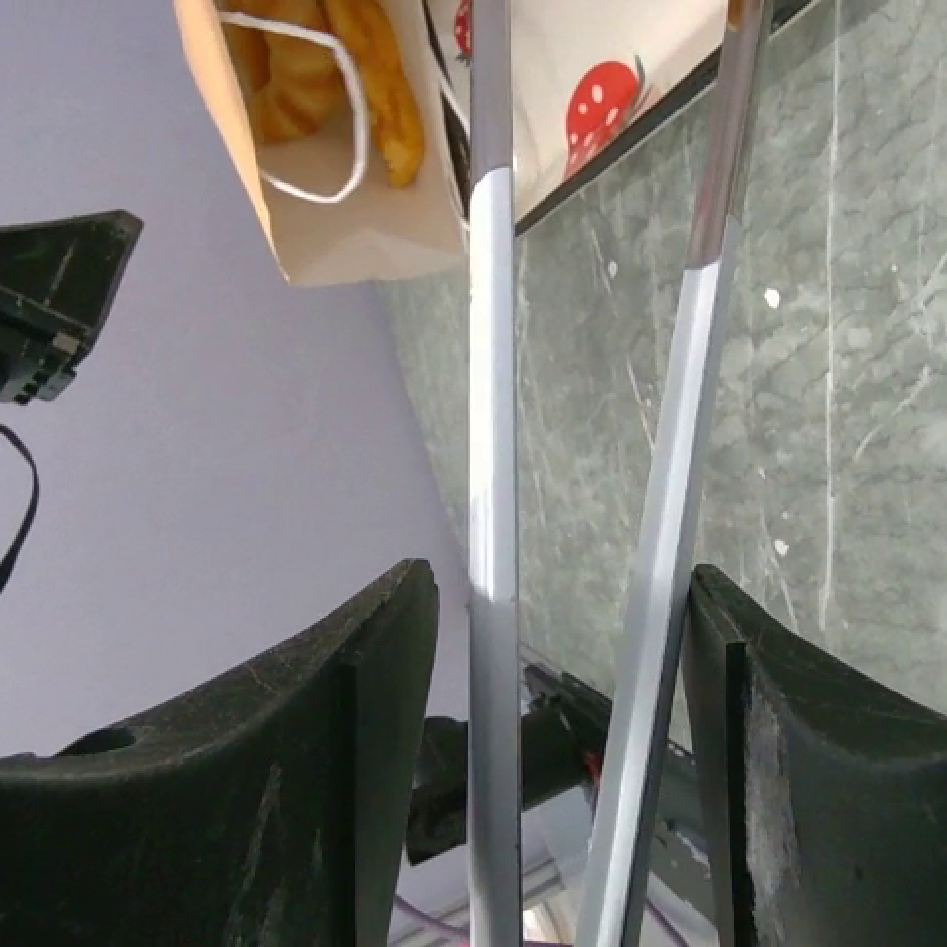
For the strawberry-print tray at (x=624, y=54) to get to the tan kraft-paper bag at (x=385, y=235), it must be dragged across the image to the left.
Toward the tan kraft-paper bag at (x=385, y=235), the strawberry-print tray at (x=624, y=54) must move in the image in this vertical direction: down.
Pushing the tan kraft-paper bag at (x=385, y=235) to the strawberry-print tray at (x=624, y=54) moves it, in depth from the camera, closer
